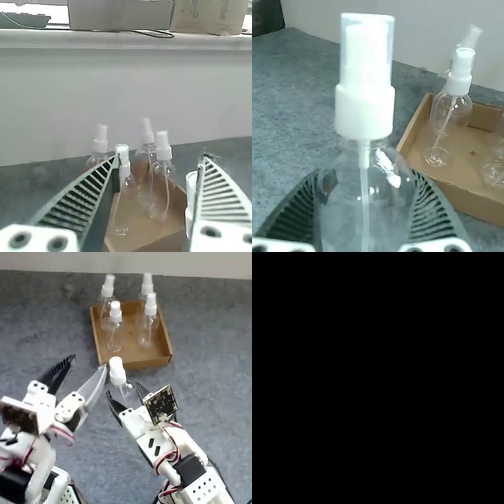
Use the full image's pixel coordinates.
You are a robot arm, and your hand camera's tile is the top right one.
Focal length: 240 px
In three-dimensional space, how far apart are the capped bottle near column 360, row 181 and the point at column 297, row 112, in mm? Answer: 316
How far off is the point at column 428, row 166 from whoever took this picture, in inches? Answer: 11.5
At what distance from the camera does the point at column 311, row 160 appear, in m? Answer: 0.298
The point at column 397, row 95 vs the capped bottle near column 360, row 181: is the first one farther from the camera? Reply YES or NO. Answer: YES
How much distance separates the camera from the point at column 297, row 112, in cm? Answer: 37.7
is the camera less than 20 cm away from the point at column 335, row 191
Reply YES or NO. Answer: YES
